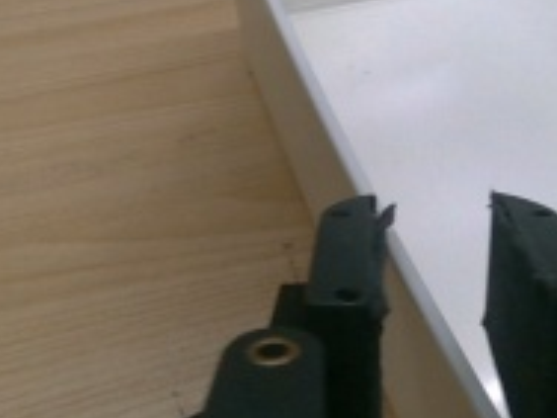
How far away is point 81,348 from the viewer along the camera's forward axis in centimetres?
19.8

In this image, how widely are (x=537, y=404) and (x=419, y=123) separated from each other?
0.179 m

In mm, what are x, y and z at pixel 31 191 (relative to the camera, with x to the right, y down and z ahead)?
(-82, -6, 230)

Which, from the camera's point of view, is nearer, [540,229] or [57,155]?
[540,229]

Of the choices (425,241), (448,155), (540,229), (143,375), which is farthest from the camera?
(448,155)

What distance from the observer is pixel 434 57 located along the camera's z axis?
265 millimetres

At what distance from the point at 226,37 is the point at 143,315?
0.127 m

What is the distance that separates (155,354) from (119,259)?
0.116 feet

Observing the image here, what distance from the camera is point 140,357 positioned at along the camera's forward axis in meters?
0.195

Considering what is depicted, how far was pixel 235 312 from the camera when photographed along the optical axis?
0.202 m

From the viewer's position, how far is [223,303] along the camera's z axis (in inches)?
8.04

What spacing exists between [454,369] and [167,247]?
143mm

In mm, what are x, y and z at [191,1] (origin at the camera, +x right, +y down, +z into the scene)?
(-36, -90, 286)

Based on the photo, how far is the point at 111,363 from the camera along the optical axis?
195 millimetres

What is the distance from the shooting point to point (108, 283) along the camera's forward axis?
20.9cm

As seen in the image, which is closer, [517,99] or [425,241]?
[425,241]

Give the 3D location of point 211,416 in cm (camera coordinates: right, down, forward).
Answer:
(-0.6, 2.0, 6.2)

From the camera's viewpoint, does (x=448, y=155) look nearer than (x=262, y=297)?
No

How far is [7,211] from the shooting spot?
0.225 m

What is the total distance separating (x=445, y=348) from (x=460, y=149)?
0.162 metres

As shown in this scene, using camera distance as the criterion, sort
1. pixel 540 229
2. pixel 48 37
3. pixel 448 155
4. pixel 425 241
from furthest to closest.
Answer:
pixel 48 37
pixel 448 155
pixel 425 241
pixel 540 229

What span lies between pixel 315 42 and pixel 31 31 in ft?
0.376

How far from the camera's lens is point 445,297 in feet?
0.663
